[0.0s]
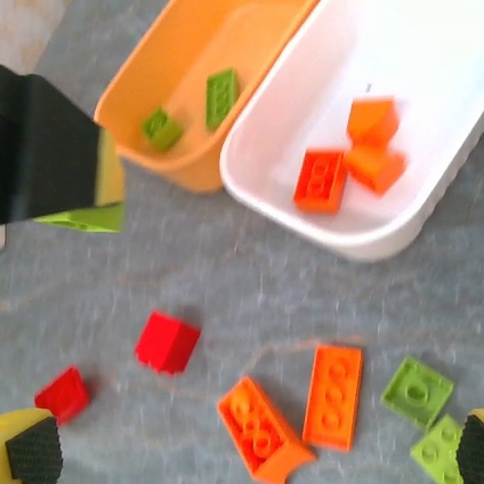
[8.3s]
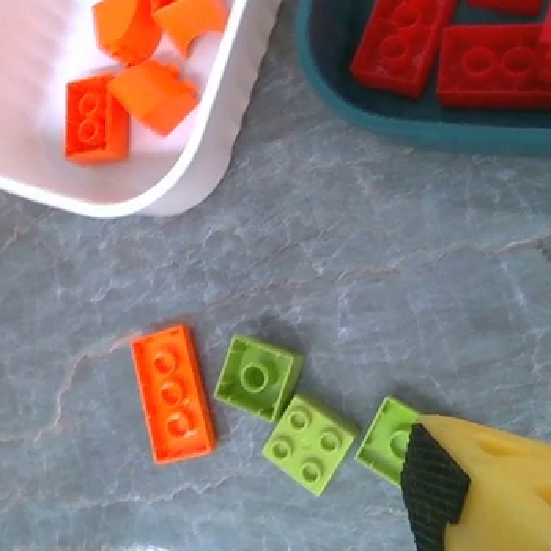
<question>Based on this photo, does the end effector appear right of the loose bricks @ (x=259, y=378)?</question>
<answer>No.</answer>
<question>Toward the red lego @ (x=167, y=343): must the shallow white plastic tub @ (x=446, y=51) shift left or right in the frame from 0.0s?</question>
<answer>Left.</answer>
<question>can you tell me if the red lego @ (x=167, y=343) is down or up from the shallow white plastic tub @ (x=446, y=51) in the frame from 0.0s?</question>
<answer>Down.</answer>
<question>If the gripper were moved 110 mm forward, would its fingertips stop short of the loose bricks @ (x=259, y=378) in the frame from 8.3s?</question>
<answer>Yes.</answer>
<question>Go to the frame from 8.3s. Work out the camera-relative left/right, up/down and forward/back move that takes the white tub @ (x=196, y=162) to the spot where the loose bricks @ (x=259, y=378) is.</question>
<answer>30 mm right, 103 mm down and 8 mm forward.</answer>
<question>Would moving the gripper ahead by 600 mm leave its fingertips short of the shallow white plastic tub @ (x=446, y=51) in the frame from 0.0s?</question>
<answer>No.</answer>
